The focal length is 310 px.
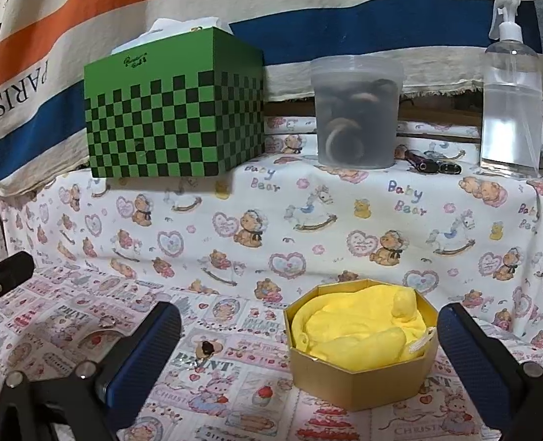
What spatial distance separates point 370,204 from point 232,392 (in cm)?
19.1

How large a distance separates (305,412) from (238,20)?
40.7cm

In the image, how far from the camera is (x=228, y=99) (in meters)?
0.262

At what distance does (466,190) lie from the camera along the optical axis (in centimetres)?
22.1

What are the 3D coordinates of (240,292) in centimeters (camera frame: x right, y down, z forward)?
(-3.5, 7.9, 32.8)

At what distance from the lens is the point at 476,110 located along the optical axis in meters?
0.317

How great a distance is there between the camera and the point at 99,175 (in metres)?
0.305

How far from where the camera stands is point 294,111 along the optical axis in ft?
1.192

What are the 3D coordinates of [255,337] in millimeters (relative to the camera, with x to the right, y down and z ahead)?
(-16, 106, 261)

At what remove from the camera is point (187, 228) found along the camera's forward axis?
0.312 meters

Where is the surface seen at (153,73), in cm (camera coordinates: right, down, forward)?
(-11.3, -13.3, 24.2)

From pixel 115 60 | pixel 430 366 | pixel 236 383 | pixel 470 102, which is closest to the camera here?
pixel 430 366

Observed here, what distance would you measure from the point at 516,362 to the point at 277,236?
24.0cm

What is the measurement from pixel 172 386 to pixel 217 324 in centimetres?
8.8

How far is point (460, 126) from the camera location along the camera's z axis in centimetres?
30.6

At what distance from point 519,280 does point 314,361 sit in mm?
228

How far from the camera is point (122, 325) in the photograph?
274 millimetres

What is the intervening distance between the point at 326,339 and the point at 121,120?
0.919 feet

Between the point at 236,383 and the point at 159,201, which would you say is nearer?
the point at 236,383

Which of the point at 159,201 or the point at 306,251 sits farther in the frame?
the point at 159,201

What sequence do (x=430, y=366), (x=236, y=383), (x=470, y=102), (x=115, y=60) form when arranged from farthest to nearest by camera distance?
(x=470, y=102) > (x=115, y=60) > (x=236, y=383) > (x=430, y=366)

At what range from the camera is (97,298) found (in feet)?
1.033
